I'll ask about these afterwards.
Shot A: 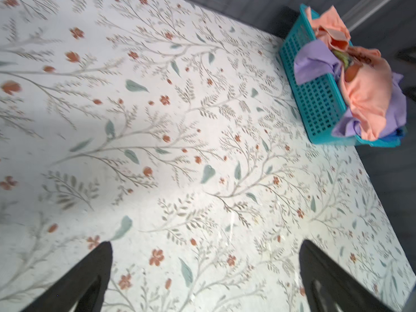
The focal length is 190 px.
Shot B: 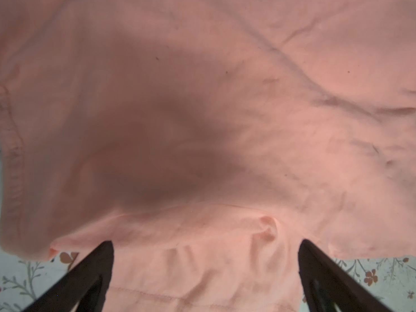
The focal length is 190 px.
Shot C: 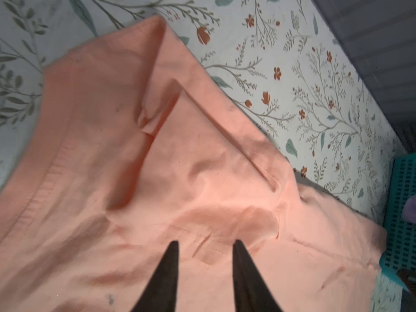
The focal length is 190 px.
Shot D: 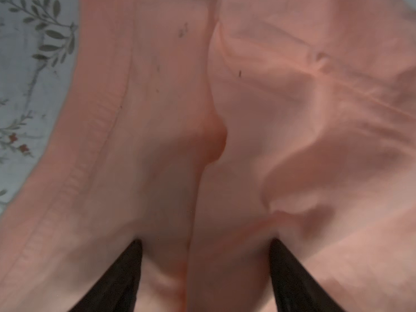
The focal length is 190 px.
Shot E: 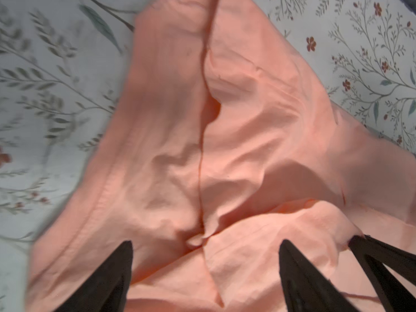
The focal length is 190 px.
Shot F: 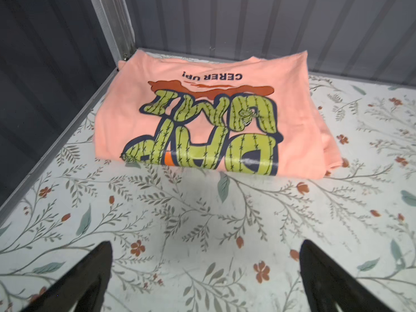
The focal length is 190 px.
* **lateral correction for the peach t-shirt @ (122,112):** left
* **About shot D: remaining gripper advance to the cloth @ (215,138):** 1.1 inches
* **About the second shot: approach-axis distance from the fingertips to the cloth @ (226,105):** 3.0 inches
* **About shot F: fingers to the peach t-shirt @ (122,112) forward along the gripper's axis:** 7.1 inches
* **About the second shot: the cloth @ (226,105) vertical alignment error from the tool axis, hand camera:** up by 1.9 inches
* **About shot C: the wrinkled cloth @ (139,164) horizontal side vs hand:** left
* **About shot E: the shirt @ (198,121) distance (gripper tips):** 4.2 inches
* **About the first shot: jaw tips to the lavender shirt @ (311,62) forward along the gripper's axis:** 14.5 inches
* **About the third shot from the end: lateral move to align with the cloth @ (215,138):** right by 0.3 inches
